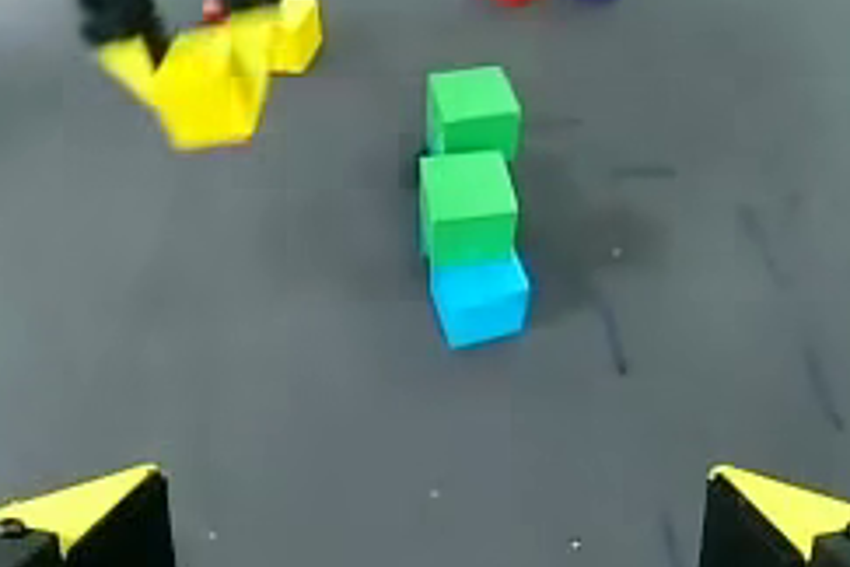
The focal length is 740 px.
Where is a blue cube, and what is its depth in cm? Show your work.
Position in the image: (484, 299)
Endpoints: (439, 312), (531, 289)
Span in pixels = sqrt((531 - 439)**2 + (312 - 289)**2) = 95 px
Physical span ~ 3.4 cm
Depth = focal length * physical span / span in pixels = 740 * 3.4 / 95 = 26.5 cm
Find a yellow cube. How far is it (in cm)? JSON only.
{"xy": [295, 43], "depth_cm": 37.0}
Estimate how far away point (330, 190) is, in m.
0.332
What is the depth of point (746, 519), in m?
0.092
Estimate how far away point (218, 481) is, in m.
0.242
